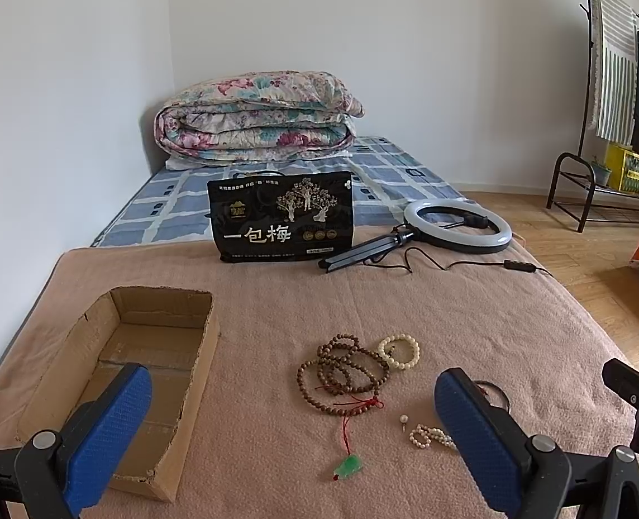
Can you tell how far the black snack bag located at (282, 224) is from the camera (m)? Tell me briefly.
The black snack bag located at (282, 224) appears at a camera distance of 0.569 meters.
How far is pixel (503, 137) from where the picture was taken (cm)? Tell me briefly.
Seen from the camera, pixel (503, 137) lies at a depth of 177.8 centimeters.
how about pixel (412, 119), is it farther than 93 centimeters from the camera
Yes
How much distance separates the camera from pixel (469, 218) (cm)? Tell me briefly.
In camera coordinates, pixel (469, 218) has a depth of 75.3 centimeters.
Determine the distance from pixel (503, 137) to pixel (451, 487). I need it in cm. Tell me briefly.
A string stretched from pixel (503, 137) to pixel (451, 487) would measure 204.6 centimeters.
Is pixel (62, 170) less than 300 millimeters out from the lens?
No
